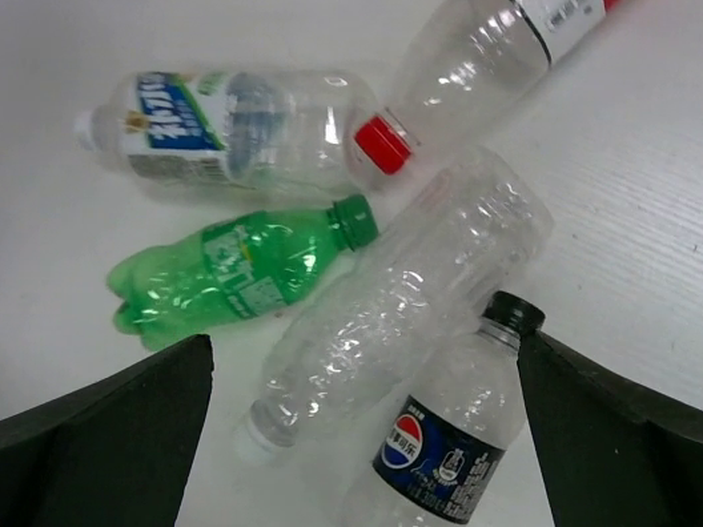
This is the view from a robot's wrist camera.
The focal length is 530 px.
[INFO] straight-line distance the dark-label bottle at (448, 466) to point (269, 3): 31.6 cm
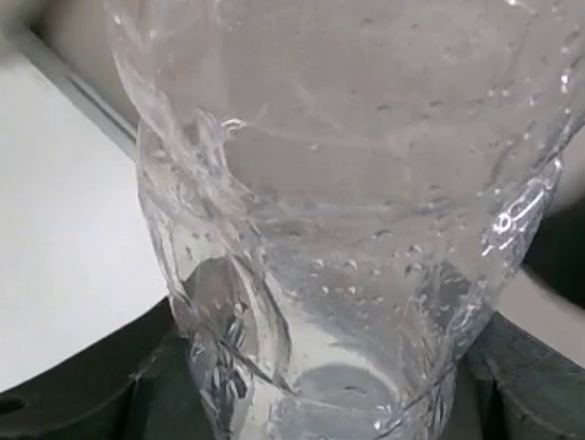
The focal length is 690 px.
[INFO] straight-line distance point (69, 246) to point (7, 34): 28.0 cm
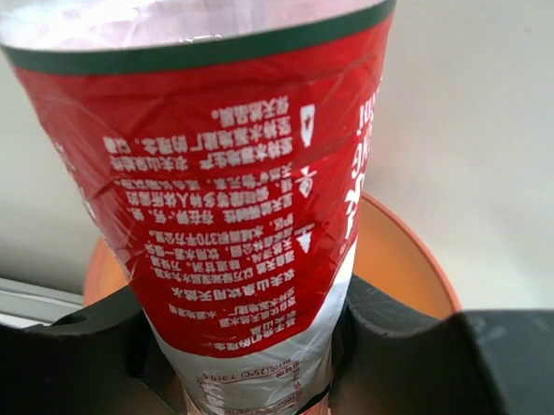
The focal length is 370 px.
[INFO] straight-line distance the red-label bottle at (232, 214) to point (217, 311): 2.1 cm
